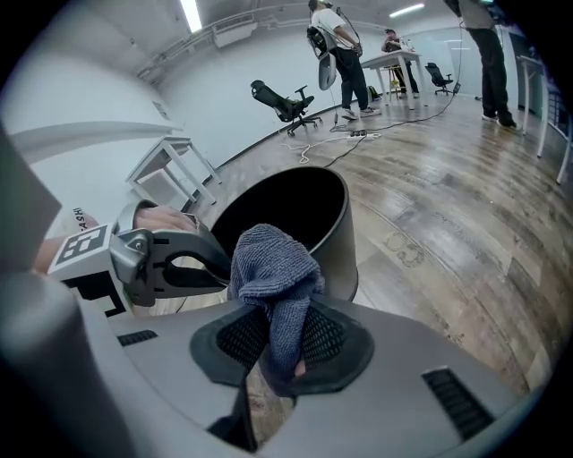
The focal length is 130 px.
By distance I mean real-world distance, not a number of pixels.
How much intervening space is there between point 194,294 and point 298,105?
2525 mm

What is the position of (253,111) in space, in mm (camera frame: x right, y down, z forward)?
(-712, -2758, 2594)

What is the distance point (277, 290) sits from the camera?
7.7cm

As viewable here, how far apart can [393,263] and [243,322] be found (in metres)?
0.350

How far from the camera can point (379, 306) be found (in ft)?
0.741

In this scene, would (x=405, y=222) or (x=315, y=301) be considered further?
(x=405, y=222)

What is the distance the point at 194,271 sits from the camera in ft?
0.545

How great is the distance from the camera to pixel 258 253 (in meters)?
0.090

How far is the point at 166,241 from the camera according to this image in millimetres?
109

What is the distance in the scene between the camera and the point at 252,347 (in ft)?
0.241

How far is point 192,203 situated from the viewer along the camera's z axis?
1834 mm

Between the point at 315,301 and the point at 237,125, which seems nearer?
the point at 315,301

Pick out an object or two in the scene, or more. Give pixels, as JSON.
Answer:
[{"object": "blue-grey cloth", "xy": [273, 269]}]

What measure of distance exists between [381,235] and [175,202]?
2076 mm

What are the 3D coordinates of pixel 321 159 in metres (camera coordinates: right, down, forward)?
(0.253, -0.453, 0.831)

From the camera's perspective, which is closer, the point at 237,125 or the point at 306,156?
the point at 306,156

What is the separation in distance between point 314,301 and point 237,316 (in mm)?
50

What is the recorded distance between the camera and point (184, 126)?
2294 millimetres
